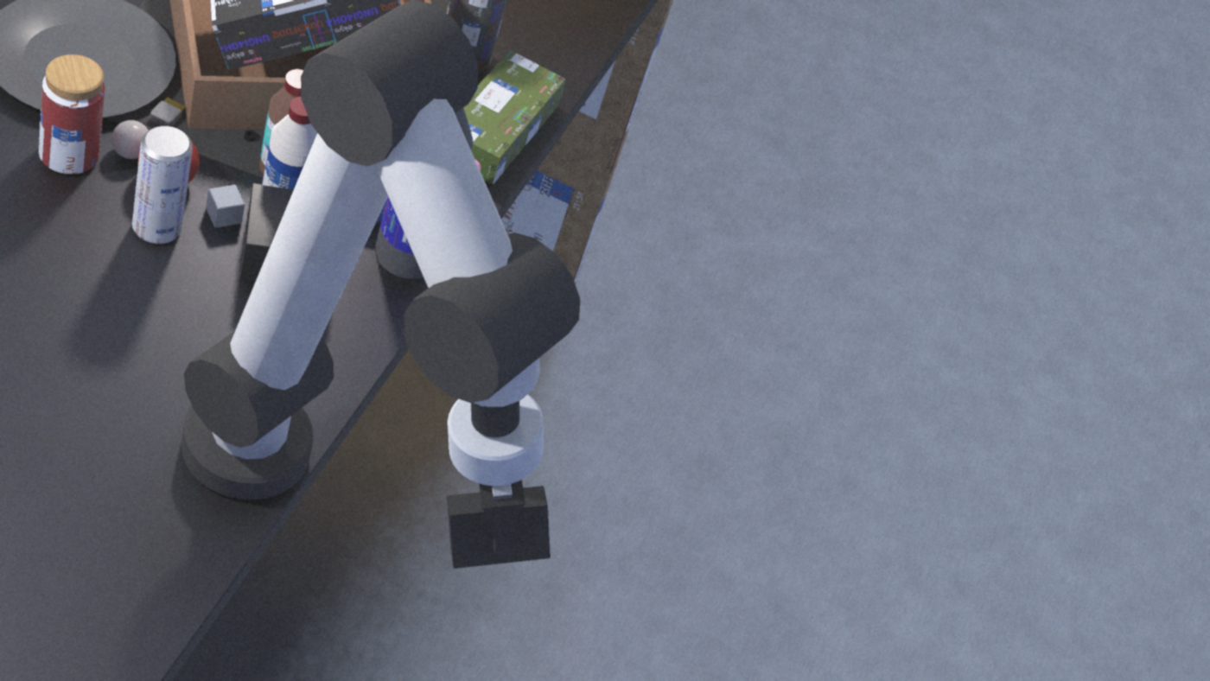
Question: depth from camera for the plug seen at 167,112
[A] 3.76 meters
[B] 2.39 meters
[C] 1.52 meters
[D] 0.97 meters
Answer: B

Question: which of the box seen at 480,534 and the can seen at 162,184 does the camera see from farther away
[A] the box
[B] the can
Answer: B

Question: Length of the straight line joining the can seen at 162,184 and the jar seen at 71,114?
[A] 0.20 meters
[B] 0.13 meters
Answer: B

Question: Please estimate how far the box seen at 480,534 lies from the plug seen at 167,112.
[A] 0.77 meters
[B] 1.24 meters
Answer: A

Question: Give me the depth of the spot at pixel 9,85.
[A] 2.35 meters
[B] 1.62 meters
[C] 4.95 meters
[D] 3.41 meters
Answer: A

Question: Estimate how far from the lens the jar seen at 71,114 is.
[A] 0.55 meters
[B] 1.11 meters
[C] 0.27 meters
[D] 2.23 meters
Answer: D

